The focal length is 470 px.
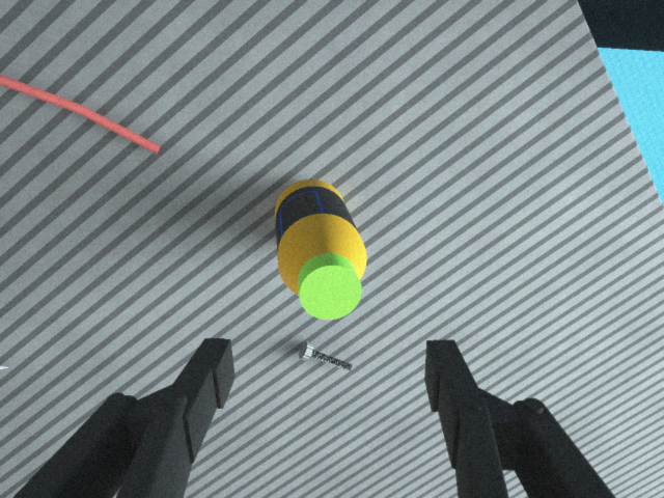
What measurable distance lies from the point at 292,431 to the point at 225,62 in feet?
0.970

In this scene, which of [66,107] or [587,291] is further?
[587,291]

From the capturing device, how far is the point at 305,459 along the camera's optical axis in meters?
0.418

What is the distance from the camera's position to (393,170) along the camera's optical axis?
0.314 m

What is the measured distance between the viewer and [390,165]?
0.312 m

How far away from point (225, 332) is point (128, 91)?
0.177 metres

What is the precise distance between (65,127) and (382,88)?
19.0 centimetres

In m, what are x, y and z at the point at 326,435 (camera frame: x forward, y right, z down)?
(0.409, -0.005, 0.163)

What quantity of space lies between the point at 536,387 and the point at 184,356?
1.000 ft

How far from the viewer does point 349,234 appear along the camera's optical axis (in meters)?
0.243

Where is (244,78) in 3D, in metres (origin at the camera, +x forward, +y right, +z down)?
(0.277, -0.052, -0.101)

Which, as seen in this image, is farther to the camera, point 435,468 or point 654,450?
point 654,450

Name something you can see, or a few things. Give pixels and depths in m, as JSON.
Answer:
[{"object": "bolt", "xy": [309, 351], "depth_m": 0.353}, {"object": "bottle", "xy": [319, 249], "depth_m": 0.231}]

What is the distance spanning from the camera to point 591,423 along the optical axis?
449 millimetres

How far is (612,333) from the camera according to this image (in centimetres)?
40.3

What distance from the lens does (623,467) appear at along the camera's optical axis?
1.590 feet

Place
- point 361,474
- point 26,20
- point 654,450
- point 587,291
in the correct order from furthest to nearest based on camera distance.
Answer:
1. point 654,450
2. point 361,474
3. point 587,291
4. point 26,20

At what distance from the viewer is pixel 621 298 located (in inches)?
15.26
